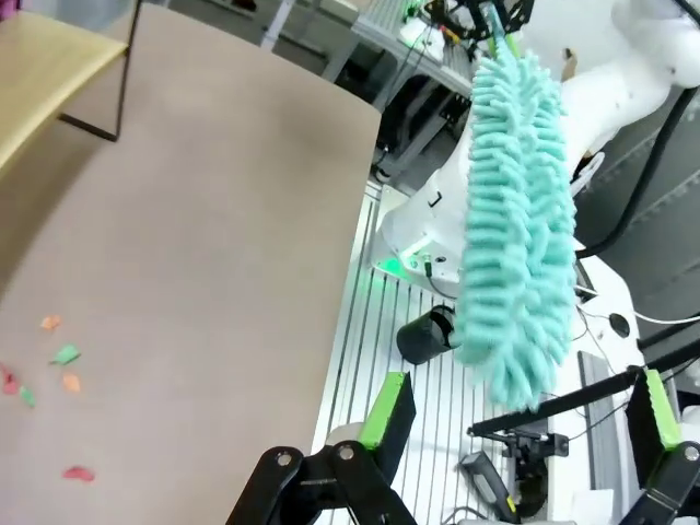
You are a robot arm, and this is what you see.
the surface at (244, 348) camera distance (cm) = 39.0
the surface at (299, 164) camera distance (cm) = 52.2
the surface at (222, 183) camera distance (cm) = 43.7
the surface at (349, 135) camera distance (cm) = 61.8
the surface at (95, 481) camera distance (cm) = 25.3
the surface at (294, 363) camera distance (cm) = 41.8
